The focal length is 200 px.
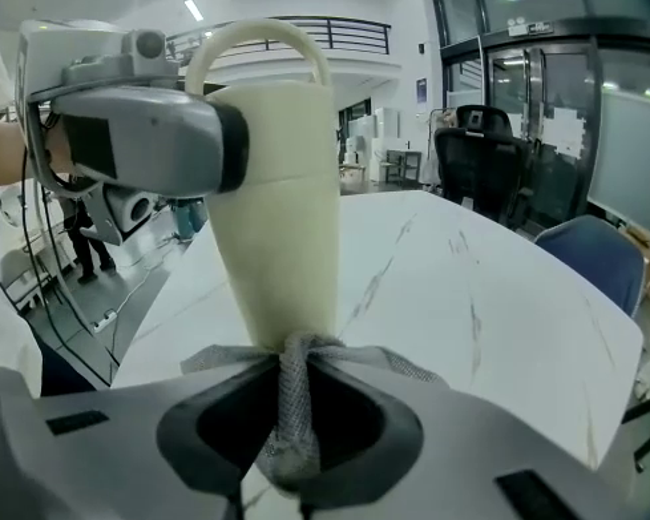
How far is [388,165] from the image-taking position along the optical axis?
158.83 inches

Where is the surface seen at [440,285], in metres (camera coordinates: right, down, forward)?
(0.150, 0.032, 0.246)

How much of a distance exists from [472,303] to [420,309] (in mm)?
70

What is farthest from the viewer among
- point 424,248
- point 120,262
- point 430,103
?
point 430,103

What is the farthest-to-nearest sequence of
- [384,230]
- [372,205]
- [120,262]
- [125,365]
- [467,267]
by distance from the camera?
[120,262]
[372,205]
[384,230]
[467,267]
[125,365]

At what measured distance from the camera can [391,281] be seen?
0.255m

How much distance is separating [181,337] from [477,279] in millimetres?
375

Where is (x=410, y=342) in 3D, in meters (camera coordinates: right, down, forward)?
(0.082, 0.077, 0.179)

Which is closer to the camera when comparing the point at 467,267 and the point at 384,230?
the point at 467,267

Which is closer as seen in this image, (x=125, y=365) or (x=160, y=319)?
(x=125, y=365)

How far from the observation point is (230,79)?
258.9 cm

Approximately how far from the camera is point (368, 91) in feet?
13.957

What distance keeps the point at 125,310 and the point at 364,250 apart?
1.819 meters

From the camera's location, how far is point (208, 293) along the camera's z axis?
233 millimetres

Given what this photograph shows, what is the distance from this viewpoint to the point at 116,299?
1.166 metres

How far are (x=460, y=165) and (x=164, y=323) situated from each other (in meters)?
1.359

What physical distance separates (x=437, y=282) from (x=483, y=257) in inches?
5.12

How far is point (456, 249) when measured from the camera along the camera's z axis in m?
0.321

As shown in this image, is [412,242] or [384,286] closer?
[384,286]

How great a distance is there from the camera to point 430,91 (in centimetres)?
272.6

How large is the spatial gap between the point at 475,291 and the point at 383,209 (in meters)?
0.315

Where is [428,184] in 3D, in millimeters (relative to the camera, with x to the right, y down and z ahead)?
(1964, -1398, 3488)

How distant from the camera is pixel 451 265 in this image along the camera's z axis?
28.1 cm
